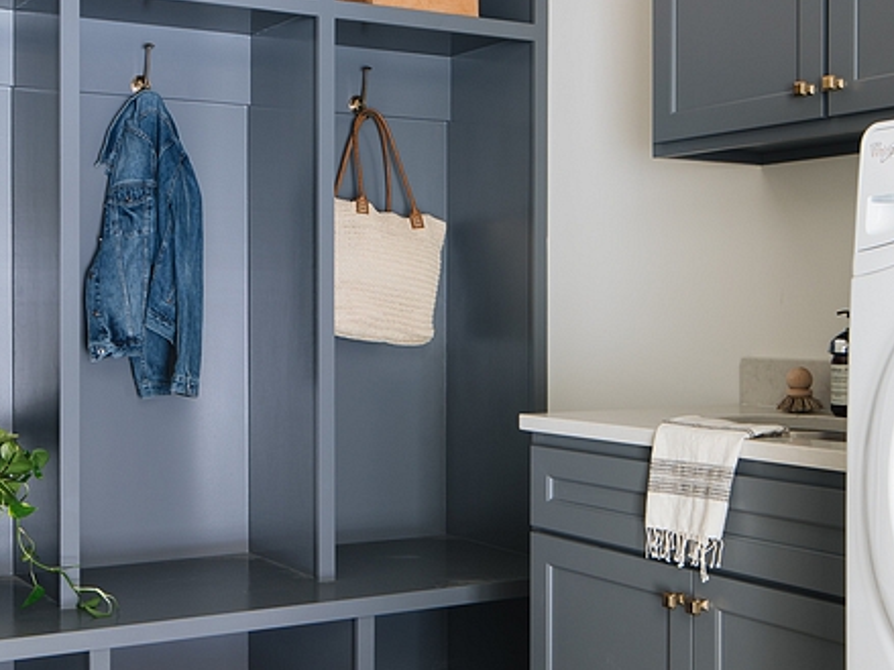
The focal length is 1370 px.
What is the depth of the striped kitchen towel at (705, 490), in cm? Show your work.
Edges: (726, 420), (658, 560)
Actual size ~ 25.6 cm
Size in the image = sqrt((726 - 658)**2 + (560 - 420)**2) = 156 px
Distance = focal length * actual size / size in the image = 1370 * 25.6 / 156 = 224.8 cm
